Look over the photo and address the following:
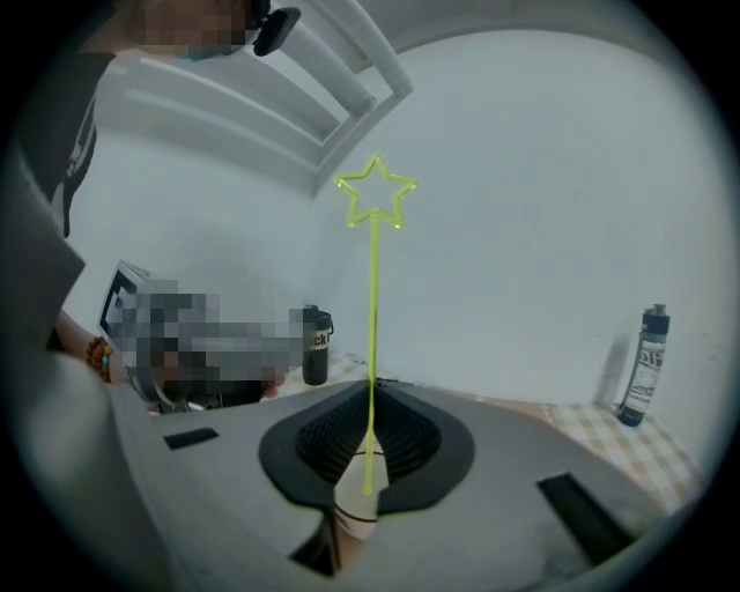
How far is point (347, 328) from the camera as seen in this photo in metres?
0.633

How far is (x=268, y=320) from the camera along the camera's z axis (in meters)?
0.632

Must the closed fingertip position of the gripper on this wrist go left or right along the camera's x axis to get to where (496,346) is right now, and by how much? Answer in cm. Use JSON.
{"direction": "right", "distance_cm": 31.9}

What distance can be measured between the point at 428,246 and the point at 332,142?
2.563ft

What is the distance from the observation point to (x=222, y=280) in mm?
488

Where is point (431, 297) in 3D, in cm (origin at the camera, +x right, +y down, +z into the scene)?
(16.8, 0.8, 46.4)

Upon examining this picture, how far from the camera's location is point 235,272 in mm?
523

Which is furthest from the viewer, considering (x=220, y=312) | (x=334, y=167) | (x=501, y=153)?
(x=334, y=167)

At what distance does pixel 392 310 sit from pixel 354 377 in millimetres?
233

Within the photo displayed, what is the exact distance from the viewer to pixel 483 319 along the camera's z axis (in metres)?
0.389

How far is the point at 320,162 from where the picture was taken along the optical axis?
2.490 feet

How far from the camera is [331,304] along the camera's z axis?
0.684 meters

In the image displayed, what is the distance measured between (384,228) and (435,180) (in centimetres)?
21.7

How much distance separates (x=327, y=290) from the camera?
27.32 inches

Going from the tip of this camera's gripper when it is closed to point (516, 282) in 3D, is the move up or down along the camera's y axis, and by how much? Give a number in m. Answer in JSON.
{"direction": "up", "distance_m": 0.082}

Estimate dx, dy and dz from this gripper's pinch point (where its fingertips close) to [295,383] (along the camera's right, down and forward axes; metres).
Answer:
(-0.200, 0.191, 0.322)

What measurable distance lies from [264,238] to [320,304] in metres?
0.352

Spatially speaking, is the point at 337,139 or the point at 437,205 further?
the point at 337,139

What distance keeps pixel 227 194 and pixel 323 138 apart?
64.7 centimetres

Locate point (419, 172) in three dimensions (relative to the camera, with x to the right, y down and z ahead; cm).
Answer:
(15.4, -38.9, 47.8)

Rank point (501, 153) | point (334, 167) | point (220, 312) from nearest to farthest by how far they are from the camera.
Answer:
point (501, 153) < point (220, 312) < point (334, 167)

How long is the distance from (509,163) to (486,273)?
12.70 inches

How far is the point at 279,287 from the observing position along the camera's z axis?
668 millimetres

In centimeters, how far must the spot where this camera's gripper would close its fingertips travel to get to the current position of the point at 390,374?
45.3

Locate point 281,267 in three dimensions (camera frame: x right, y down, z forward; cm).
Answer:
(-37.0, -11.3, 67.3)

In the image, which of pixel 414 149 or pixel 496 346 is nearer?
pixel 496 346

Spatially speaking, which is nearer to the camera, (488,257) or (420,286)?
(488,257)
